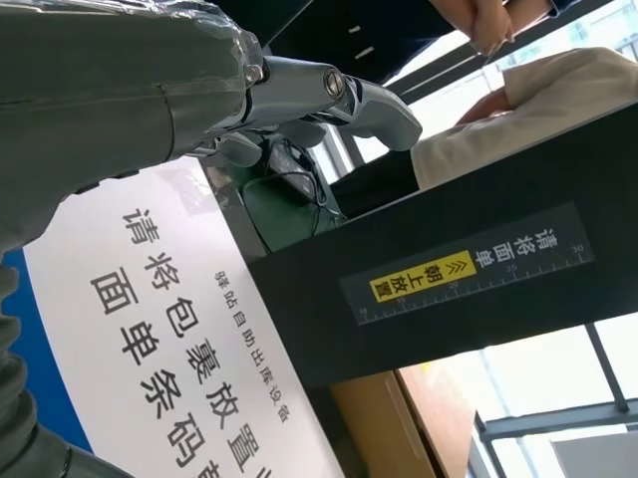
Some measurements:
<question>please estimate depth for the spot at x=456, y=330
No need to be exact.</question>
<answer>37 centimeters or so.</answer>
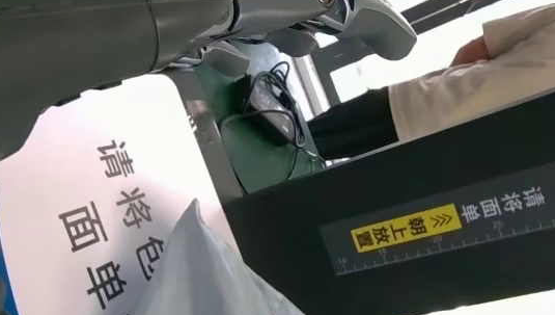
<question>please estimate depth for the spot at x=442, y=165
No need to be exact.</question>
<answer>35 centimeters or so.</answer>
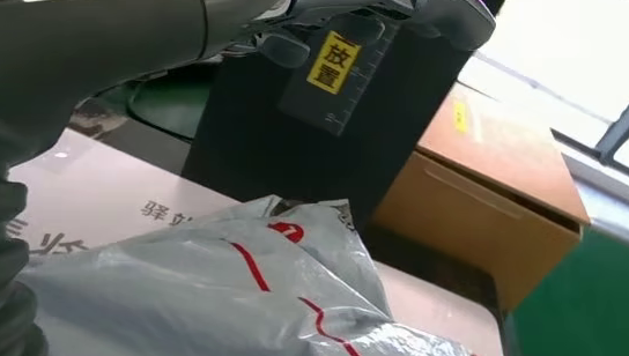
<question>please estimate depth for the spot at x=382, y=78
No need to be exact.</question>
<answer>32 centimeters or so.</answer>
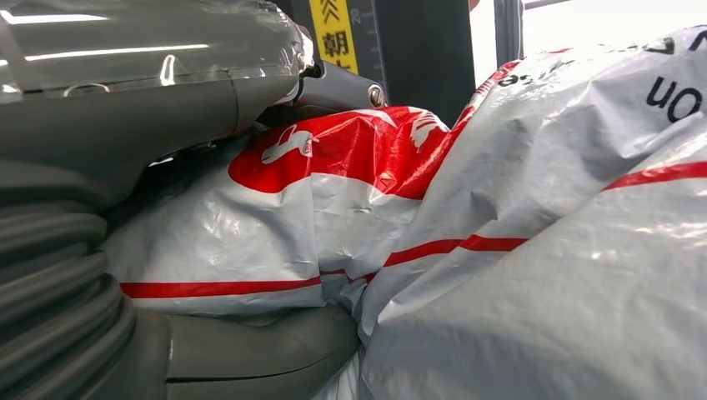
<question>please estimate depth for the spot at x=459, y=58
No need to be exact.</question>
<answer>19 centimeters or so.</answer>
